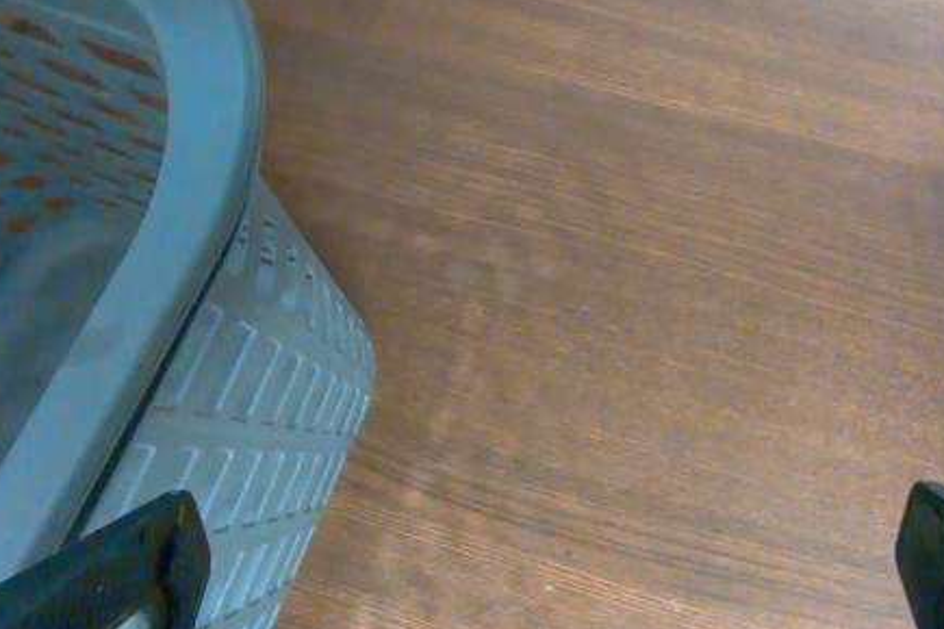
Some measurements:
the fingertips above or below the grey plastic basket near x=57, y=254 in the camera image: Below.
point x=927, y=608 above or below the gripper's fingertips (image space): Below.
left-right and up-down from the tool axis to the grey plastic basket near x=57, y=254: 11.6 inches left; 3.8 inches down.
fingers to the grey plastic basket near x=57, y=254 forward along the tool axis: 11.8 inches.
